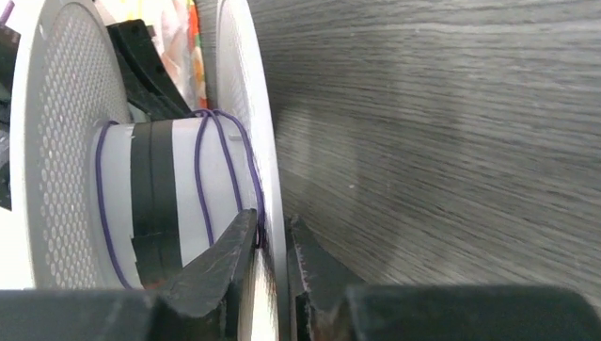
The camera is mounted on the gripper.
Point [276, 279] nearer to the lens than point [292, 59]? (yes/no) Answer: yes
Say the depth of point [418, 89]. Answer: 145 mm
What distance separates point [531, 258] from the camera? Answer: 120 mm
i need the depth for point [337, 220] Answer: 195 mm
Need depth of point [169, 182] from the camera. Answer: 166 mm
